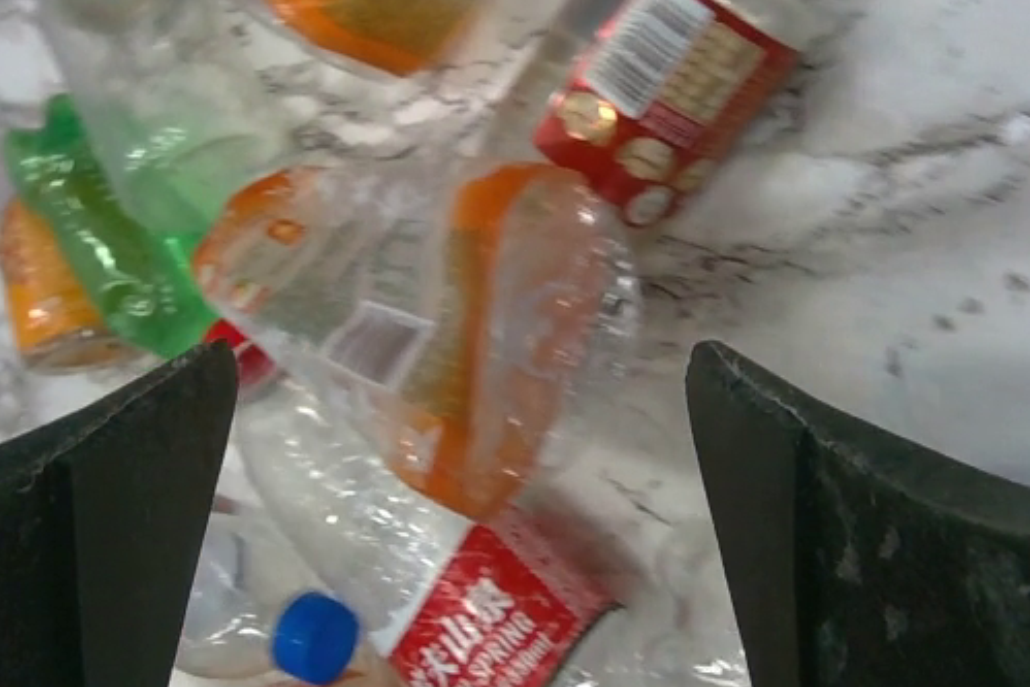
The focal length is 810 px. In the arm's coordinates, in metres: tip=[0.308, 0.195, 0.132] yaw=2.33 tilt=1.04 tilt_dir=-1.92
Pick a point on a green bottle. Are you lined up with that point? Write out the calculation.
Green bottle: pixel (133, 273)
Going straight down, the gripper lands at: (572, 344)
Error right in the picture ≈ -0.233 m
Error up in the picture ≈ 0.017 m
Picture right, in the arm's axes = (cos(yaw), sin(yaw)) = (cos(2.33), sin(2.33)) = (-0.688, 0.725)
Picture up, in the arm's axes = (-sin(yaw), cos(yaw)) = (-0.725, -0.688)
Move = error right × picture right + error up × picture up = -0.233 × (-0.688, 0.725) + 0.017 × (-0.725, -0.688) = (0.148, -0.181) m
Goal = tip + move = (0.308, 0.195) + (0.148, -0.181) = (0.456, 0.014) m
Length of the move = √(0.148² + (-0.181)²) = 0.234 m
Lined up (within 0.02 m)? 0.234 ≥ 0.02, so no
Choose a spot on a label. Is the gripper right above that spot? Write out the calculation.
Label: pixel (659, 97)
Going straight down, the gripper lands at: (572, 344)
Error right in the picture ≈ 0.009 m
Error up in the picture ≈ 0.058 m
Picture right, in the arm's axes = (cos(yaw), sin(yaw)) = (cos(2.33), sin(2.33)) = (-0.688, 0.725)
Picture up, in the arm's axes = (-sin(yaw), cos(yaw)) = (-0.725, -0.688)
Move = error right × picture right + error up × picture up = 0.009 × (-0.688, 0.725) + 0.058 × (-0.725, -0.688) = (-0.048, -0.033) m
Goal = tip + move = (0.308, 0.195) + (-0.048, -0.033) = (0.260, 0.162) m
Length of the move = √((-0.048)² + (-0.033)²) = 0.058 m
Lined up (within 0.02 m)? 0.058 ≥ 0.02, so no
